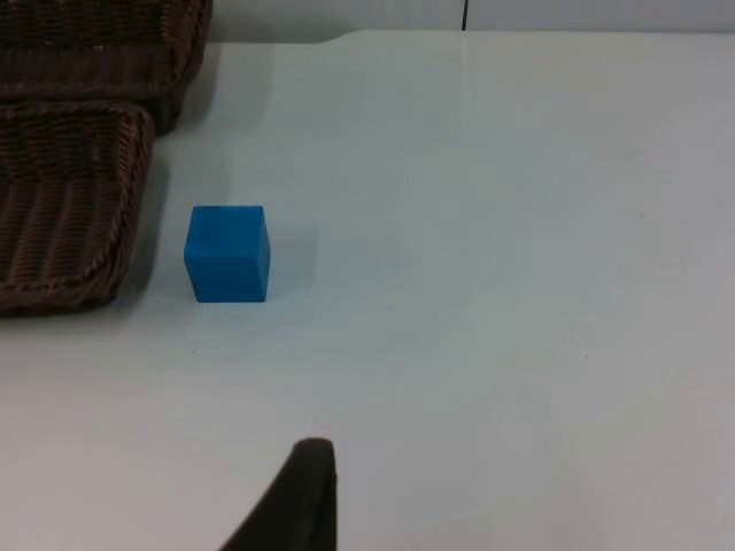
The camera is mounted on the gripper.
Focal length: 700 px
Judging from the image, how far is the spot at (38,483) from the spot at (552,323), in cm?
34.2
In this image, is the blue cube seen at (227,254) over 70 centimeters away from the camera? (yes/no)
no
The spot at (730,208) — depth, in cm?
55.9
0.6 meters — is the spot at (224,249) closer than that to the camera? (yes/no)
yes
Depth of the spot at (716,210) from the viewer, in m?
0.558
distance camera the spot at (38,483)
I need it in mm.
414
